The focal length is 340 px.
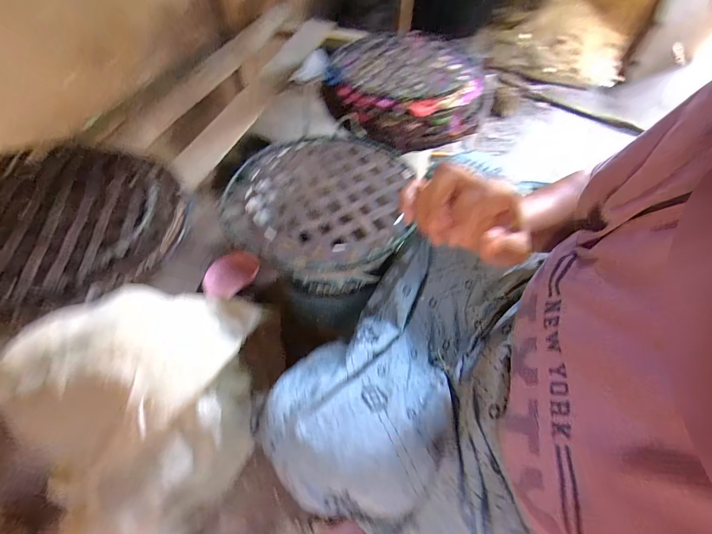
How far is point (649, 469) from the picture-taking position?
18.5cm

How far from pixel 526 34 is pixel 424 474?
2.088 meters

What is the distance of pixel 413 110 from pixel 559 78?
1328mm

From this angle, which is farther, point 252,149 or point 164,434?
point 252,149

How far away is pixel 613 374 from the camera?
0.224m

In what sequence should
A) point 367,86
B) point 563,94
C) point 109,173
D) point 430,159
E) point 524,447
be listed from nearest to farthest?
point 524,447 → point 109,173 → point 367,86 → point 430,159 → point 563,94

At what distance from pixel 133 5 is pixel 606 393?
55.43 inches

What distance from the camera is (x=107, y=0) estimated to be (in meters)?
0.984

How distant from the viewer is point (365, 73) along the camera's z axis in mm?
861

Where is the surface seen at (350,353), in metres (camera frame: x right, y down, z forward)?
(-0.008, 0.132, 0.519)

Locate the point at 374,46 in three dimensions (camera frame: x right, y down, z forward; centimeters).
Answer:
(5.0, -61.3, 94.1)

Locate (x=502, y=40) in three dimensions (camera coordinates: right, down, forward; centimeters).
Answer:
(71.0, -109.5, 164.0)

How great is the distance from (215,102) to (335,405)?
113.7 centimetres

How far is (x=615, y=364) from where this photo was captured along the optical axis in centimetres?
22.4

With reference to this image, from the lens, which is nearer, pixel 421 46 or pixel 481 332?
pixel 481 332

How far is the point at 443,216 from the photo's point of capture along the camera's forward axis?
0.237m

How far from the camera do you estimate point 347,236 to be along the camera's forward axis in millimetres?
555

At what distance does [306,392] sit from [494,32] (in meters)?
1.830

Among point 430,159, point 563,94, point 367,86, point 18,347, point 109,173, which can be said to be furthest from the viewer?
point 563,94

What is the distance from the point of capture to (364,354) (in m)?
0.507

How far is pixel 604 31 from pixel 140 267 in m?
2.171

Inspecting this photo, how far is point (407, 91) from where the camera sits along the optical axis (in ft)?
2.600

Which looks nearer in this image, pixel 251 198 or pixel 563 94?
pixel 251 198
